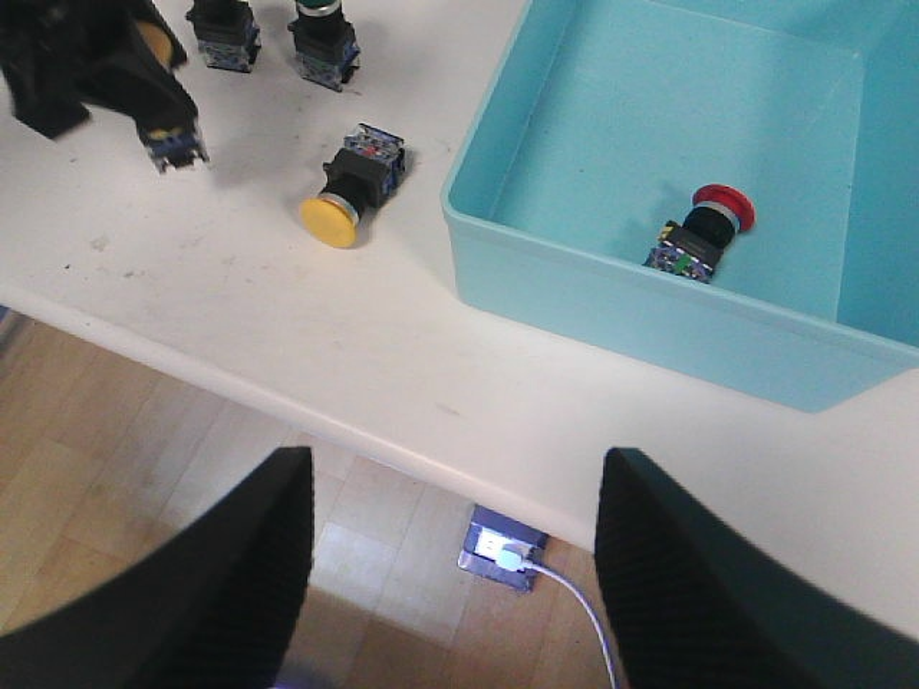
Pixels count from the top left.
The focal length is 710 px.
**Question:** The box or the red cap, farther from camera? Format: JSON
**Answer:** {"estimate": "box"}

**Question:** Judging by the image, how wide do you think the yellow button at column 323, row 218 is (cm)? Format: JSON
**Answer:** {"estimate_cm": 3.7}

**Question:** How far is the box at column 623, row 104 located from the red cap at column 722, row 194 (cm)? Format: JSON
**Answer:** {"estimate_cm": 11.7}

